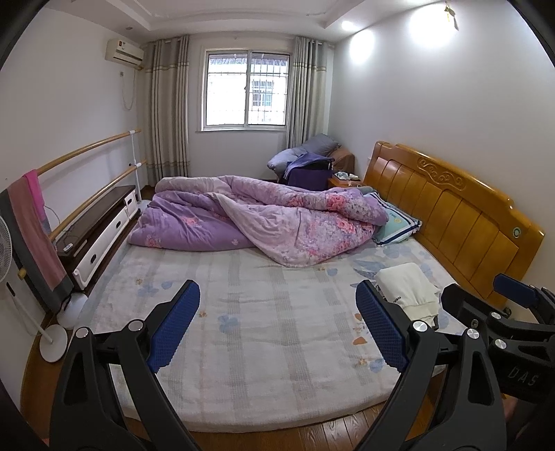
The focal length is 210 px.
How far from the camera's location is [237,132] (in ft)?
10.530

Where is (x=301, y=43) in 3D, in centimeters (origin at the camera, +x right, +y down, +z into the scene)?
(37.9, -286.4, 247.1)

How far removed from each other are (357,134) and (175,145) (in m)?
2.790

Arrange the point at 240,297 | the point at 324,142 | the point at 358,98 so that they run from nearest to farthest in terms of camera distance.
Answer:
the point at 240,297
the point at 358,98
the point at 324,142

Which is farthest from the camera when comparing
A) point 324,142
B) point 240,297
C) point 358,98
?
point 324,142

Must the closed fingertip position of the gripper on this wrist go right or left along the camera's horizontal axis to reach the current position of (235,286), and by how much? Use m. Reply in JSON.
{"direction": "left", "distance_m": 0.197}

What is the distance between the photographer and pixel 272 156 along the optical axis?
3.441m

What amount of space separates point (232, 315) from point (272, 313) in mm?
166

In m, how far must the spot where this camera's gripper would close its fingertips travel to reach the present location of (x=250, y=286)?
0.889

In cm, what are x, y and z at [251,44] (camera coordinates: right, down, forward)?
(-42.0, -290.6, 253.0)

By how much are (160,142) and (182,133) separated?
407 mm

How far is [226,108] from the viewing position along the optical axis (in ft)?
10.284

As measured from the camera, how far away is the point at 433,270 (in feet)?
3.439

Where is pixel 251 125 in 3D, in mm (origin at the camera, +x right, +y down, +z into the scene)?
(-442, -1656, 3315)

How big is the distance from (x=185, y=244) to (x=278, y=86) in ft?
10.369

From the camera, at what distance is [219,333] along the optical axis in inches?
28.50

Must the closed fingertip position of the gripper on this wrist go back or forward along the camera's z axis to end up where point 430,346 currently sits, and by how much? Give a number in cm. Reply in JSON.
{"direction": "back", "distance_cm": 6.8}

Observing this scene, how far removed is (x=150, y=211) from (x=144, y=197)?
83.79 inches

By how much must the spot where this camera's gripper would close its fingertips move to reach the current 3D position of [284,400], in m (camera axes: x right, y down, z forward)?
(0.023, 0.534, 0.376)

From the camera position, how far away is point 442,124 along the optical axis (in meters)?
1.112

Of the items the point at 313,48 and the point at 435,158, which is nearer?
the point at 435,158

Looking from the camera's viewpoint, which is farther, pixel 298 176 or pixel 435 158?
pixel 298 176

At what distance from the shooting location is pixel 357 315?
0.835 metres

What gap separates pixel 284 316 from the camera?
83.0 centimetres

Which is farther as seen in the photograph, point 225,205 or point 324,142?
point 324,142

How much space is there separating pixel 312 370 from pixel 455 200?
4.257ft

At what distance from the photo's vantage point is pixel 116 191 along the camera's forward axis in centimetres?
211.0
